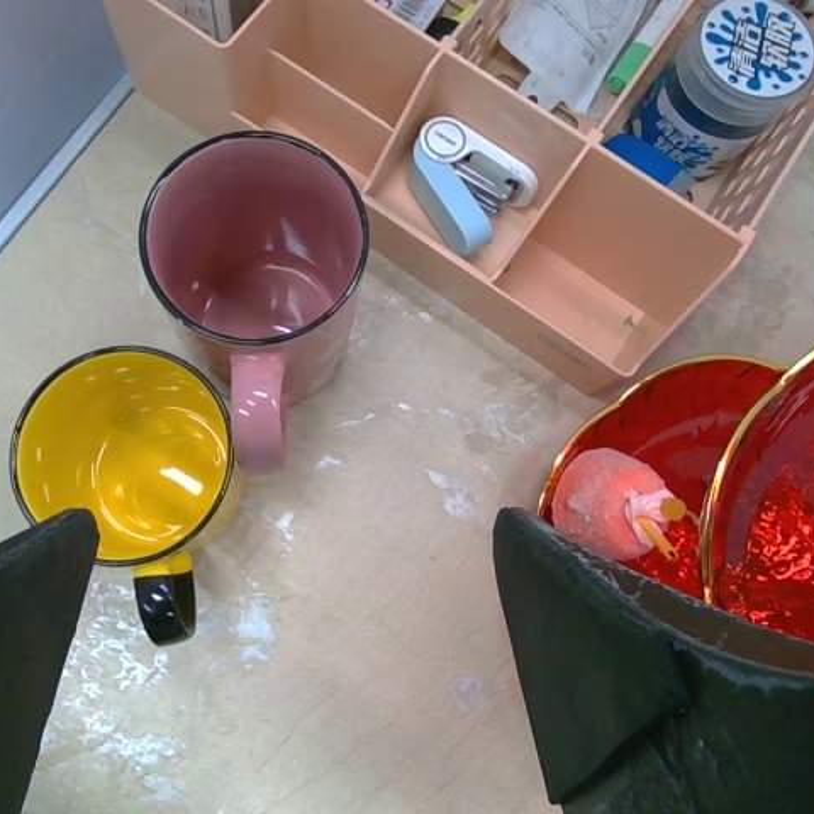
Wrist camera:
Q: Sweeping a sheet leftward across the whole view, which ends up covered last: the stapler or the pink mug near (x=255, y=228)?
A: the pink mug
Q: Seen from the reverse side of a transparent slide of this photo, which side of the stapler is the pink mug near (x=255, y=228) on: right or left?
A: right
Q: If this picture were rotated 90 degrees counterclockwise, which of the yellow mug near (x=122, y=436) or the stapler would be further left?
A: the stapler
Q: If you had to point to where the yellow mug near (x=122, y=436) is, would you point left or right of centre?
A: left
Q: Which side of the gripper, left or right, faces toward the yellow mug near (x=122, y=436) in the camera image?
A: left
